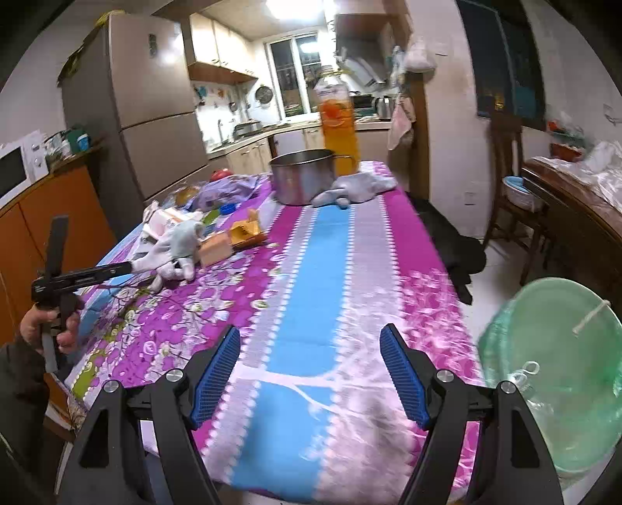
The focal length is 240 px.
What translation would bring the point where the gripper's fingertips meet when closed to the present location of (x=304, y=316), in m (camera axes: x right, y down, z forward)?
(-0.007, 0.015, 0.106)

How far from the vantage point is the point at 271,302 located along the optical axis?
0.848 ft

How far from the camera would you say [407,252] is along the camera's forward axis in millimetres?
290

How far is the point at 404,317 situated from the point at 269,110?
3701 millimetres

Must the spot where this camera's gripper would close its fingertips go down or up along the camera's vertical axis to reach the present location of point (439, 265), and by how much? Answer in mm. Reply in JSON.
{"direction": "up", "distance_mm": 36}

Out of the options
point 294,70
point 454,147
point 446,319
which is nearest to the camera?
point 446,319

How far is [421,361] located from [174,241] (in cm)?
35.0

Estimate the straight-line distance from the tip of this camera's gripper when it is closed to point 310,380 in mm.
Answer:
75

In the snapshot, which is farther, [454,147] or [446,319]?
[454,147]

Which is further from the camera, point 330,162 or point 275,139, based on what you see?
point 275,139

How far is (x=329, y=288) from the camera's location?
0.262 meters

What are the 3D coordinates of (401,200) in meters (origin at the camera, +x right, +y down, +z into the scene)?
(0.174, -0.124, 0.422)

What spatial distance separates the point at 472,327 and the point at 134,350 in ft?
4.097

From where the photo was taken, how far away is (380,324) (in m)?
0.211

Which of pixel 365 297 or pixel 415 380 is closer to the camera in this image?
pixel 415 380

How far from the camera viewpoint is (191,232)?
1.027ft

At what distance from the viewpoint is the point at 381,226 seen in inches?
13.91

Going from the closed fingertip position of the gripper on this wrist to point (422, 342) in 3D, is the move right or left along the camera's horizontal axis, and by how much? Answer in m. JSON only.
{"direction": "right", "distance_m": 0.098}

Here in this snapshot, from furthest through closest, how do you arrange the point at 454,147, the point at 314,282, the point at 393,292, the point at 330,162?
1. the point at 454,147
2. the point at 330,162
3. the point at 314,282
4. the point at 393,292

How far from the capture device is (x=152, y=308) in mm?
281

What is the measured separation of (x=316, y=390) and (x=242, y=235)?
25.6 centimetres

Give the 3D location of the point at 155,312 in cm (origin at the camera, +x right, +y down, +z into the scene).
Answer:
(-21.3, 6.5, 27.2)

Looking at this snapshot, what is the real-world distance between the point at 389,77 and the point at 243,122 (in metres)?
1.986

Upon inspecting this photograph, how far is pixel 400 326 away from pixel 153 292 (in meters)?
0.344

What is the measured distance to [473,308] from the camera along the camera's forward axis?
1.023 meters

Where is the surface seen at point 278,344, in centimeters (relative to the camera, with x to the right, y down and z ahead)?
(-3.0, 7.4, 21.2)

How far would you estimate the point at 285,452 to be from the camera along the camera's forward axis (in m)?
0.131
